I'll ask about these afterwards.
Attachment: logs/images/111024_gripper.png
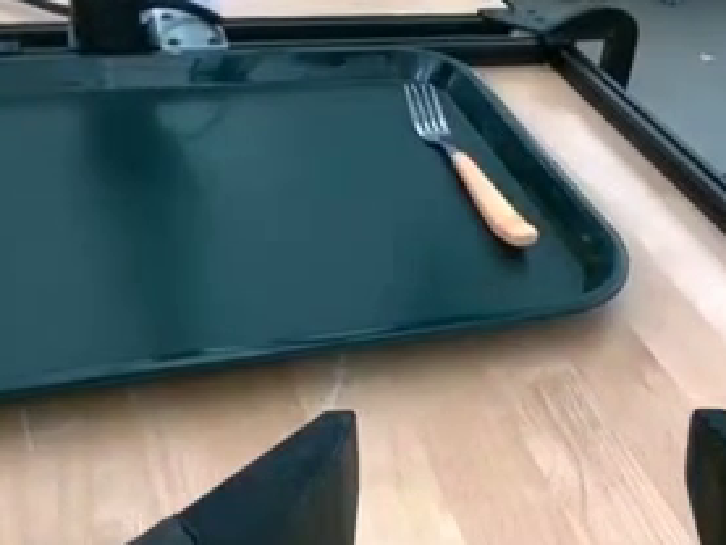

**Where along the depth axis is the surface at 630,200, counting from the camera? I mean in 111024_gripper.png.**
Roughly 21.3 inches.

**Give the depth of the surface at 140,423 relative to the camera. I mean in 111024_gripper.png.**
Roughly 14.6 inches.

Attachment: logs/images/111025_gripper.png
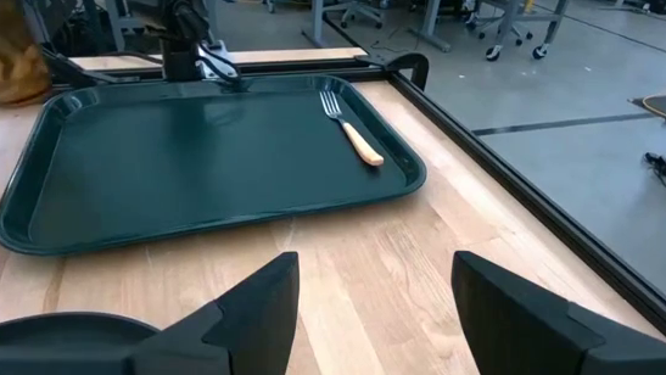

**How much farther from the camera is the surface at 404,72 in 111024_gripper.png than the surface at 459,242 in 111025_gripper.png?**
10.5 inches.

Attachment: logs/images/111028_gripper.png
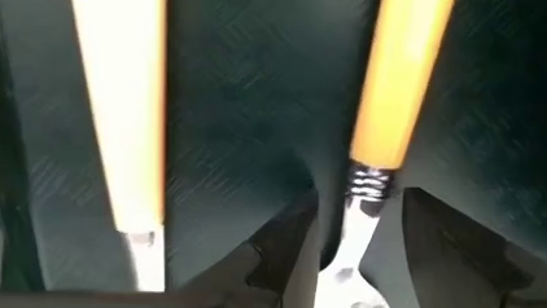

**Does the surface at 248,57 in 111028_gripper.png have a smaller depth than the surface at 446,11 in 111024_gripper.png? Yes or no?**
Yes.

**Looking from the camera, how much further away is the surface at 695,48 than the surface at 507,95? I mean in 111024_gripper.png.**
Roughly 101.3 inches.

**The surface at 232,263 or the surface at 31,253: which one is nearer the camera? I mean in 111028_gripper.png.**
The surface at 232,263.

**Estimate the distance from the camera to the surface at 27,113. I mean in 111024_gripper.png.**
Roughly 22.9 inches.

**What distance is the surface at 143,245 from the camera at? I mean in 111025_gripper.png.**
Roughly 14.3 inches.

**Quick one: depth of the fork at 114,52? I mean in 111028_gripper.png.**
Roughly 3.3 inches.

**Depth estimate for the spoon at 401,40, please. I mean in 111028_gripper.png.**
Roughly 3.3 inches.

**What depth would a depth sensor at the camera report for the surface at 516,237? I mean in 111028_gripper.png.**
Roughly 4.7 inches.

